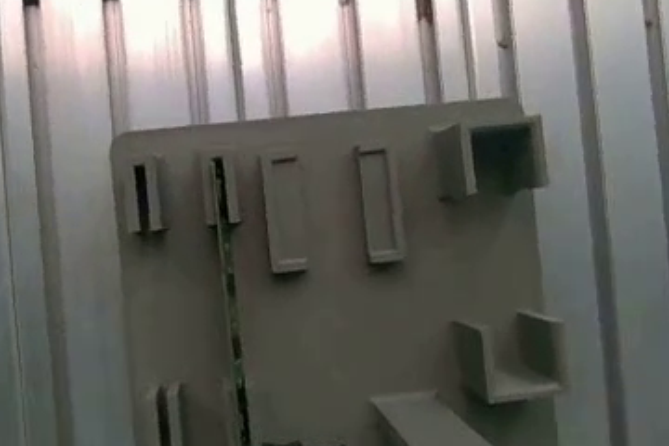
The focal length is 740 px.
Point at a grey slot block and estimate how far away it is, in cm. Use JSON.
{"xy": [510, 365], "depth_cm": 35.8}
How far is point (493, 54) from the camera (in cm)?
37.7
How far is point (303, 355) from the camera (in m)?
0.36
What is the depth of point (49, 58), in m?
0.37
